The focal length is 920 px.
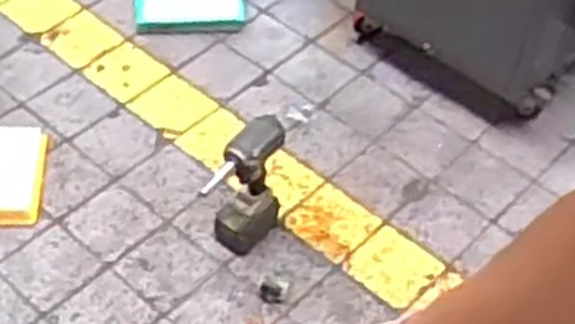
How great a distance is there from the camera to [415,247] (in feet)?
5.923

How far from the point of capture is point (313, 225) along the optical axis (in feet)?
5.999

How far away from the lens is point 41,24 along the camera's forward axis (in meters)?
2.157

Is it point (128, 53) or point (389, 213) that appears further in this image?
point (128, 53)

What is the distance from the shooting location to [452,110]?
81.72 inches

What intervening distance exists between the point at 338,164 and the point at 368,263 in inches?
9.92

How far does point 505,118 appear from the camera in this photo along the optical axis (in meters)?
2.064

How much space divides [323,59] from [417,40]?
0.793ft

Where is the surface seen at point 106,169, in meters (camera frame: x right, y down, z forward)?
(-0.376, 0.015, 1.898)

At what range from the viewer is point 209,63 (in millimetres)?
2122

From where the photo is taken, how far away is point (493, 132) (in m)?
2.033

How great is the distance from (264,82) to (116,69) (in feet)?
1.117

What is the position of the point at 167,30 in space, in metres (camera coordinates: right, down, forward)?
(-0.284, -0.314, 2.191)

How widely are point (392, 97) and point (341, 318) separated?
59.7 centimetres

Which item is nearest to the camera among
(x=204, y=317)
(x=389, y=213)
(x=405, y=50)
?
(x=204, y=317)

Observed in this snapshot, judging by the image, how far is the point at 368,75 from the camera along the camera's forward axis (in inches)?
83.85

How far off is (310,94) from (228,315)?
61.9 centimetres

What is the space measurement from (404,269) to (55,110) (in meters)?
0.817

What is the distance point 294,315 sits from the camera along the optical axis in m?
1.689

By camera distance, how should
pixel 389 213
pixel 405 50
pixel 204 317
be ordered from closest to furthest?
1. pixel 204 317
2. pixel 389 213
3. pixel 405 50

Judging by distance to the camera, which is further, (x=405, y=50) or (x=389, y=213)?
(x=405, y=50)

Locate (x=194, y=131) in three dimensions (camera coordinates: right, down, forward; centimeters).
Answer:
(-20.0, -6.6, 197.8)

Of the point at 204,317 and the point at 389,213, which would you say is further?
the point at 389,213
